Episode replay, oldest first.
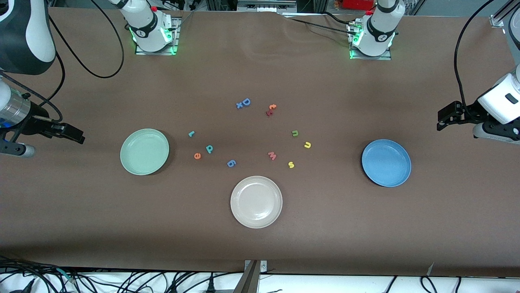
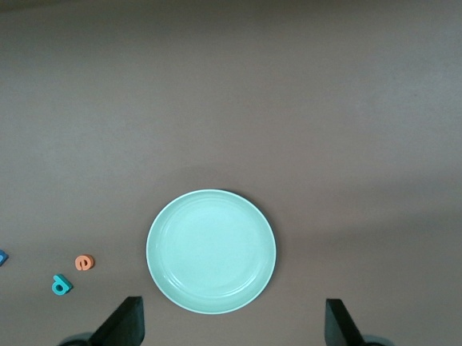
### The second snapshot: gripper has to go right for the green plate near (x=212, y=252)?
Nope.

